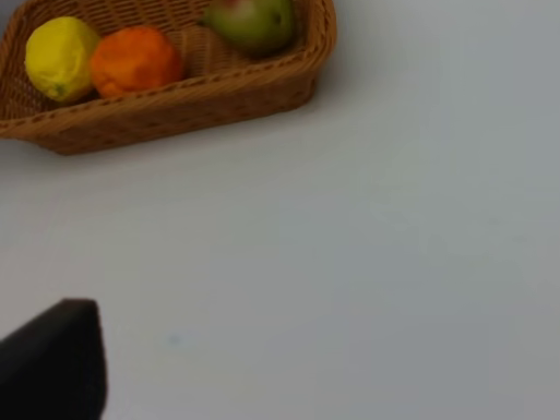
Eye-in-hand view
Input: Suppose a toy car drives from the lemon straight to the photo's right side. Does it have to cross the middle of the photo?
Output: Yes.
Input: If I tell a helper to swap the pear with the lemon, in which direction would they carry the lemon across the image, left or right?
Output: Right.
